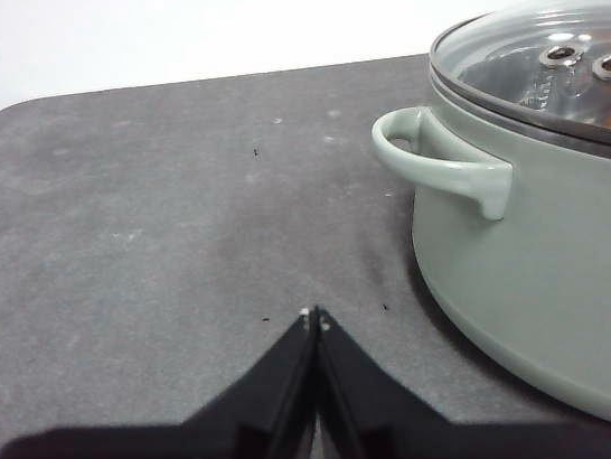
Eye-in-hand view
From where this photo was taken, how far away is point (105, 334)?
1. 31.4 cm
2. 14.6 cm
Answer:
1
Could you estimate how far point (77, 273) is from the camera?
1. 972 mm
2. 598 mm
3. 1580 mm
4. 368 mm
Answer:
4
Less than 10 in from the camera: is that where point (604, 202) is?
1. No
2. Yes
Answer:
2
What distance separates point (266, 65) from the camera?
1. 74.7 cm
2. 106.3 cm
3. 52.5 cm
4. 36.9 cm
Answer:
1
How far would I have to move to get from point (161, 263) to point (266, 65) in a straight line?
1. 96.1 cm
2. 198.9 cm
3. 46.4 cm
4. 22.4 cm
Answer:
3
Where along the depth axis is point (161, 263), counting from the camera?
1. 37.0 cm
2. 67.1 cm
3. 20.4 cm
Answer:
1
